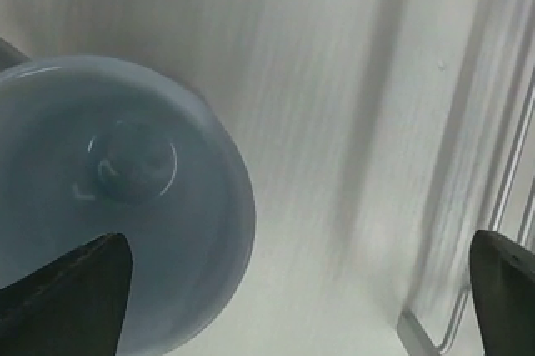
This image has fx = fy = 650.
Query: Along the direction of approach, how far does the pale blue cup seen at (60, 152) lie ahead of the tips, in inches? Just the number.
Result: 2.1
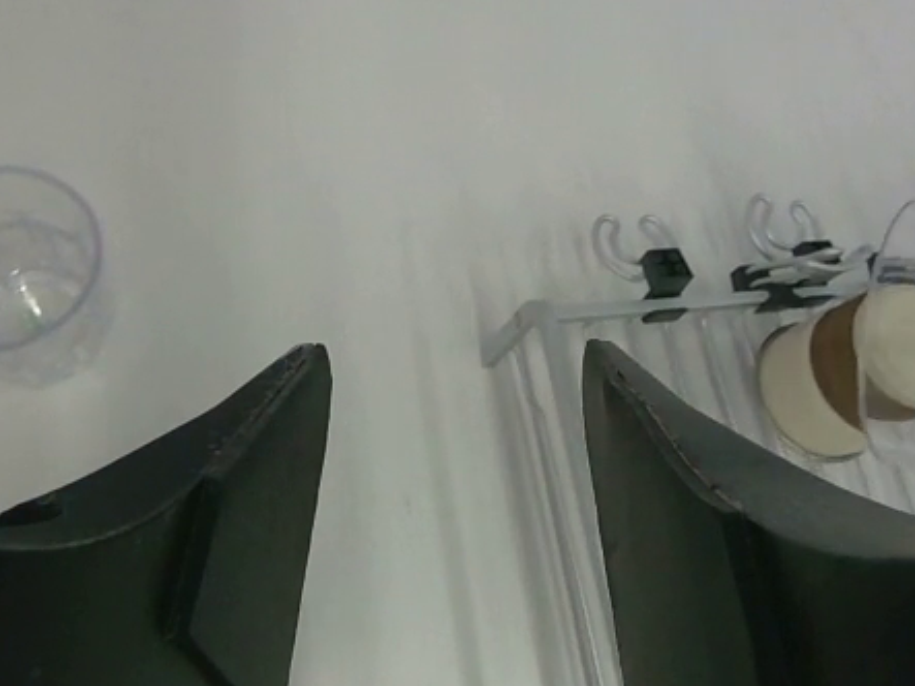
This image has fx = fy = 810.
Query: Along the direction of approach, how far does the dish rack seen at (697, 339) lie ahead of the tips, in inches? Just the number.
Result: 7.7
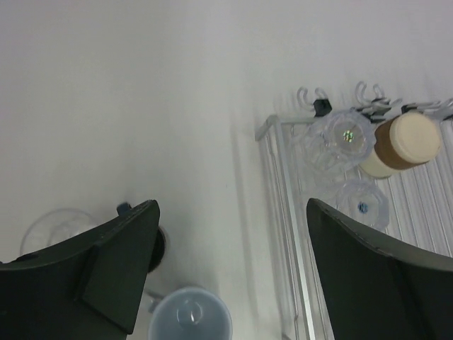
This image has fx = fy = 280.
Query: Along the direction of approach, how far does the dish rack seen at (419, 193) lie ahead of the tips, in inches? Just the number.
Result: 7.5
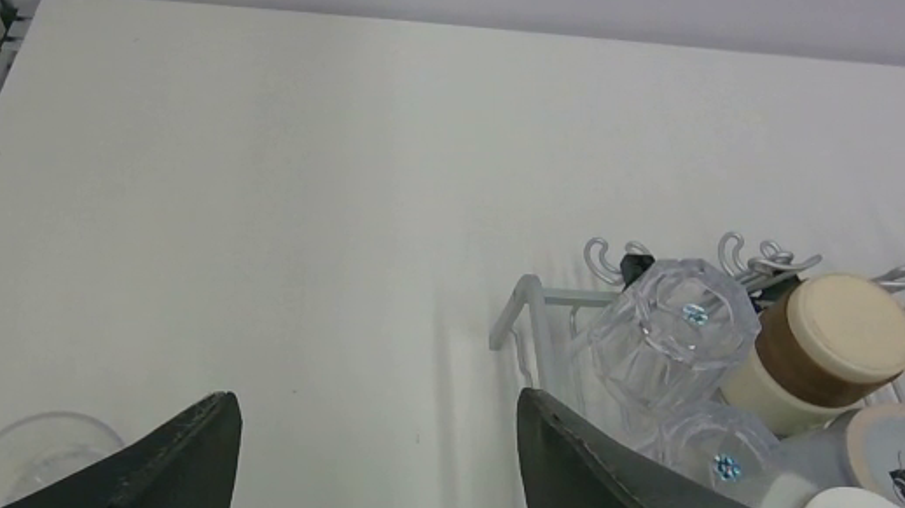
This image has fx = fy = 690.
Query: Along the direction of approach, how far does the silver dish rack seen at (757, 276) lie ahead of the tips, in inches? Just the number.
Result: 8.4
